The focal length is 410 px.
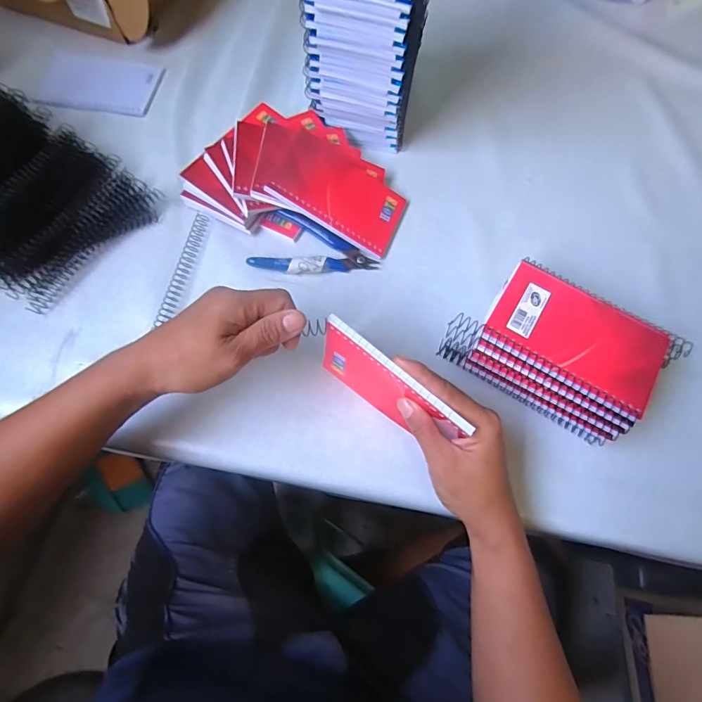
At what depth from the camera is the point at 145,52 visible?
0.518 m

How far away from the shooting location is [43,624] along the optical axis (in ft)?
3.099

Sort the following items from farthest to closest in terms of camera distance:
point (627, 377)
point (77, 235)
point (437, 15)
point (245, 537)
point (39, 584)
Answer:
point (39, 584) → point (437, 15) → point (245, 537) → point (77, 235) → point (627, 377)

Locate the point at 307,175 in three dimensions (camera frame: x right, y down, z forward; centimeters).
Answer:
(-4.2, -17.2, 40.3)

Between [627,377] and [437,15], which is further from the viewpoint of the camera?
[437,15]

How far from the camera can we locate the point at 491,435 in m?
0.285

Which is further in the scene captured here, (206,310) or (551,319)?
(551,319)

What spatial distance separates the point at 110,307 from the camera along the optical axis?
0.389 m

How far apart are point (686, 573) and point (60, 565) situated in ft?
4.238

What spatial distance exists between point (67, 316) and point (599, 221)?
1.790 feet

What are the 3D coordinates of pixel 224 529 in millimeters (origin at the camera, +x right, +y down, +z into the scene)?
(-145, 204, 471)

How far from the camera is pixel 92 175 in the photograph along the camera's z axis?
1.371 feet

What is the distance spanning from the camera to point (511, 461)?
350 millimetres

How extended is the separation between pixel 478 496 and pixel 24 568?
1148 mm

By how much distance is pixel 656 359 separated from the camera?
321 millimetres

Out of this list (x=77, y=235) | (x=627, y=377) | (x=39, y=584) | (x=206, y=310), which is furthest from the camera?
(x=39, y=584)

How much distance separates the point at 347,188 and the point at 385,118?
8.9 centimetres

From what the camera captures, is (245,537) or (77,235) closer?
(77,235)

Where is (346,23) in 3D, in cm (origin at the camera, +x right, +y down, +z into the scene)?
(-0.4, -28.8, 36.2)

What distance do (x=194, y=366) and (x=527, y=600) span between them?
27.4 centimetres

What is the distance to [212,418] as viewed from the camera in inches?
13.76

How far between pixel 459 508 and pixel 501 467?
1.66 inches

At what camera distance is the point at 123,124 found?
1.514 ft
